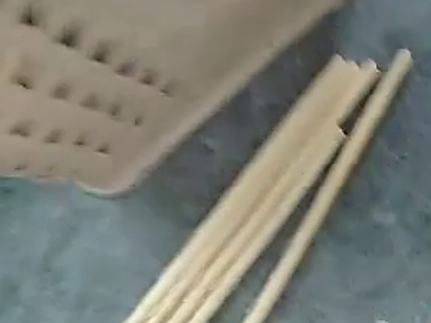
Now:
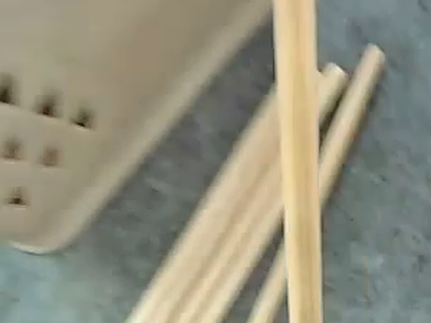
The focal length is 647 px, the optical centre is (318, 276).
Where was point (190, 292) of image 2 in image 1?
[234, 234]
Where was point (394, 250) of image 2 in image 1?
[405, 211]
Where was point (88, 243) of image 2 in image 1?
[146, 189]
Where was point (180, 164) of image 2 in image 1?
[232, 128]
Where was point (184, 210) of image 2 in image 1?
[233, 167]
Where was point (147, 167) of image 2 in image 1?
[204, 129]
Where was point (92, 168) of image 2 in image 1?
[161, 125]
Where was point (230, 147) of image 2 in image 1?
[276, 117]
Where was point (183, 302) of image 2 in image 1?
[227, 242]
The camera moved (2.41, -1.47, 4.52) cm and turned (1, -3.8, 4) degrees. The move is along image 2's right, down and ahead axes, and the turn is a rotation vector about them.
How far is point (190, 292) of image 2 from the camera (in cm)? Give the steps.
Match in image 1: (234, 234)
Lens distortion: small
With the camera's turn undone = (234, 234) rotated by (-1, 3.8, -4) degrees = (275, 250)
Shift in x = 275 - 190 = 85 px
Pixels from centre = 275 - 318 = -43 px
Depth = (focal length × move right - pixels from centre × move ahead) / shift = (647 × 2.41 - (-43) × 4.52) / 85 = (1559.27 - (-194.36)) / 85 = 1753.63 / 85 = 20.6 cm
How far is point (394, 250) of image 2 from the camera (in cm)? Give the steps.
Match in image 1: (405, 211)
Lens distortion: small
With the camera's turn undone = (405, 211) rotated by (-1, 3.8, -4) degrees = (445, 214)
Shift in x = 445 - 394 = 51 px
Pixels from centre = 445 - 318 = 127 px
Depth = (focal length × move right - pixels from centre × move ahead) / shift = (647 × 2.41 - 127 × 4.52) / 51 = (1559.27 - 574.04) / 51 = 985.23 / 51 = 19.3 cm
